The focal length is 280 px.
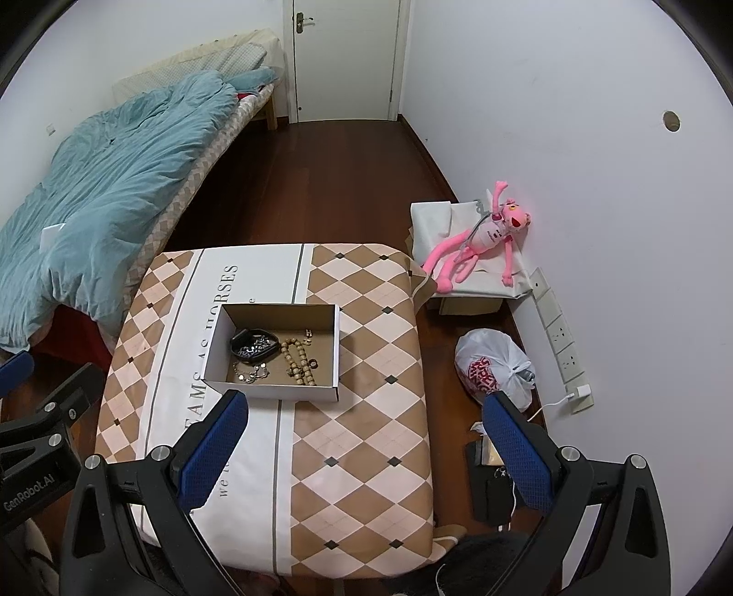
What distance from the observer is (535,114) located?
57.7 cm

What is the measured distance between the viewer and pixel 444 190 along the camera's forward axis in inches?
55.19

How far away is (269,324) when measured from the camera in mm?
425

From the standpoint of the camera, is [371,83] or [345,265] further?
[371,83]

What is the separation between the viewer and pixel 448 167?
1310mm

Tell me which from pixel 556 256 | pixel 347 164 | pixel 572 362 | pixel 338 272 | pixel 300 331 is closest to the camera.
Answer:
pixel 300 331

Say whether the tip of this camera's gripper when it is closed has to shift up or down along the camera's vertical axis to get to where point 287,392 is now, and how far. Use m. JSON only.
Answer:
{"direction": "down", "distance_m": 0.066}

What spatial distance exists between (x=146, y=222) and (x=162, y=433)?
51.7 centimetres

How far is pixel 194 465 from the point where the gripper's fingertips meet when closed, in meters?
0.084

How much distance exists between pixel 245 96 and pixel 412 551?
2.008 metres

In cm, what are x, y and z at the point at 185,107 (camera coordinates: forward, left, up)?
(86.4, 84.3, 96.0)

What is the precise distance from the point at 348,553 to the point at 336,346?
0.283m

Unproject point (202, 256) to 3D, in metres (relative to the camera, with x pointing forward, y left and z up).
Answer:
(0.523, 0.343, 0.119)

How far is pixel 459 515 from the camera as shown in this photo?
0.631m

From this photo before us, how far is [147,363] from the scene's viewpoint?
385mm

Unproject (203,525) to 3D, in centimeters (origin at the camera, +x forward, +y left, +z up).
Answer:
(26.1, 22.5, -29.8)

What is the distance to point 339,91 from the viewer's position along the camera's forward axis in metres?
1.793

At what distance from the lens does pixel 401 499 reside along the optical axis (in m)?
0.311

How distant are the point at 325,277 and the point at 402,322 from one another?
0.159 metres

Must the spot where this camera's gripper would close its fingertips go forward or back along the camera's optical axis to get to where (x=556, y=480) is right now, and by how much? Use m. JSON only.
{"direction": "back", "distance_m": 0.074}

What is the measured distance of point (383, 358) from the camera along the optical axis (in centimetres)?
42.3

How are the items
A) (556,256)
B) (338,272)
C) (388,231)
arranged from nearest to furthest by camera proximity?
(338,272), (556,256), (388,231)

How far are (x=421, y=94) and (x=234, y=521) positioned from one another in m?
2.167

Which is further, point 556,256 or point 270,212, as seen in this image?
point 270,212

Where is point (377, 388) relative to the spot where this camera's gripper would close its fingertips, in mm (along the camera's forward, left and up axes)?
(268, -18, -74)

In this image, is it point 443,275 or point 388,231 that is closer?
point 443,275

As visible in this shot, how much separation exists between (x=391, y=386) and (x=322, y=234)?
3.157 feet
